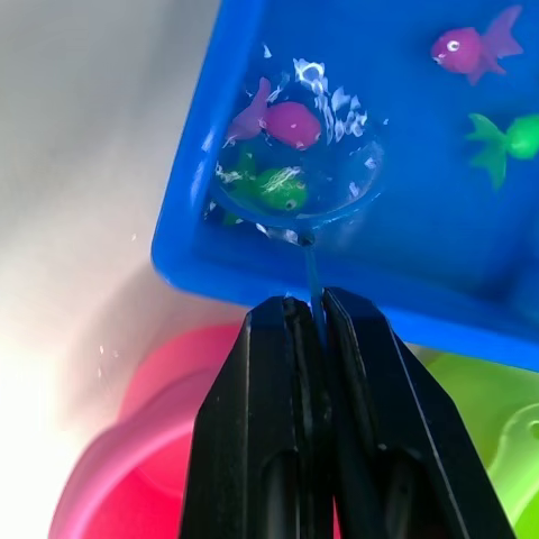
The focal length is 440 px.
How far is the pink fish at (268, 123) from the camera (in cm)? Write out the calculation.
Real span ~ 2.8 cm
Edges: (245, 108), (306, 148)
Apparent span = sqrt((306 - 245)**2 + (148 - 108)**2) = 73 px
Depth = focal length * real span / apparent span = 440 * 2.8 / 73 = 16.9 cm
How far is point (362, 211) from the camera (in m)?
0.19
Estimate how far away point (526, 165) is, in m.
0.20
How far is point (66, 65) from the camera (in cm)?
16.3
